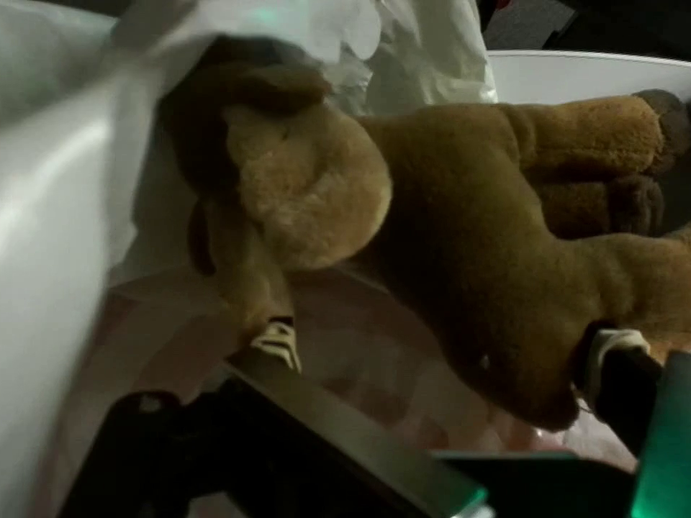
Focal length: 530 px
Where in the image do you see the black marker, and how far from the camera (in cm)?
I don't see a black marker.
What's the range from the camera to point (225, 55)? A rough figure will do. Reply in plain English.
Relative to the camera, point (225, 55) sits at a depth of 14 cm.
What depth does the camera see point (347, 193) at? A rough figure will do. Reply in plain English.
Looking through the camera, point (347, 193) is about 14 cm away.
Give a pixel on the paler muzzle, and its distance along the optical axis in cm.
(316, 192), 14 cm
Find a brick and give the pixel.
I can't find the brick in this picture.
